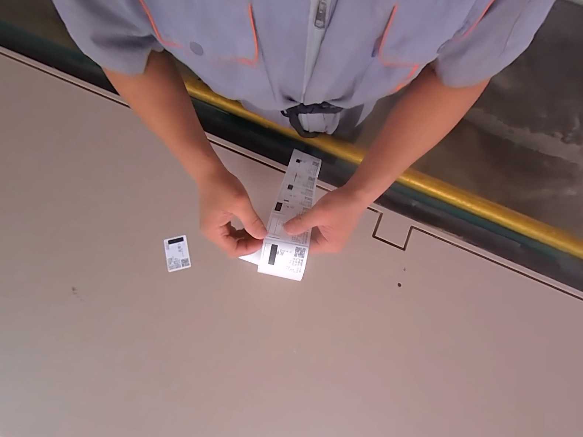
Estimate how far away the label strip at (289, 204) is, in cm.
45.5
